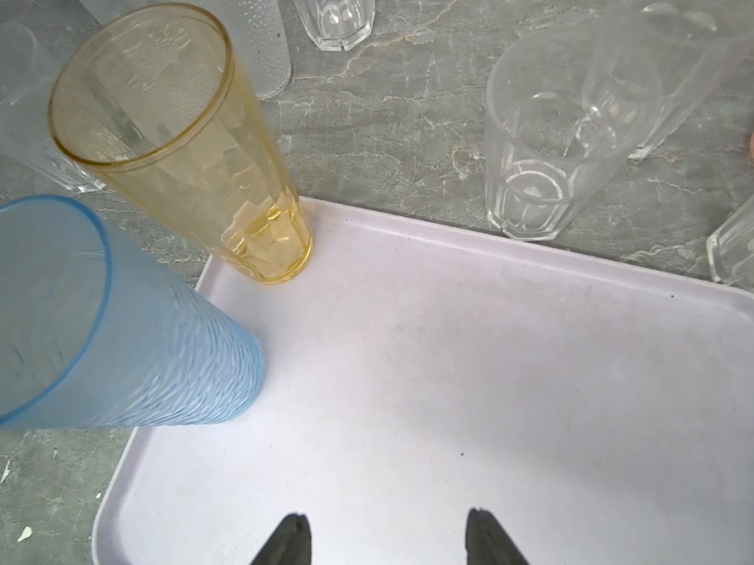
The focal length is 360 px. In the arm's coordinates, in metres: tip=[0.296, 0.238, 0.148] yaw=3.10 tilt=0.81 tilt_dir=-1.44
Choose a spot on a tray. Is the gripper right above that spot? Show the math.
Tray: pixel (576, 393)
Going straight down, the gripper lands at: (421, 485)
Error right in the picture ≈ 0.097 m
Error up in the picture ≈ 0.049 m
Picture right, in the arm's axes = (cos(yaw), sin(yaw)) = (cos(3.10), sin(3.10)) = (-0.999, 0.042)
Picture up, in the arm's axes = (-sin(yaw), cos(yaw)) = (-0.042, -0.999)
Move = error right × picture right + error up × picture up = 0.097 × (-0.999, 0.042) + 0.049 × (-0.042, -0.999) = (-0.099, -0.045) m
Goal = tip + move = (0.296, 0.238) + (-0.099, -0.045) = (0.197, 0.193) m
Length of the move = √((-0.099)² + (-0.045)²) = 0.109 m
Lined up (within 0.02 m)? 0.109 ≥ 0.02, so no
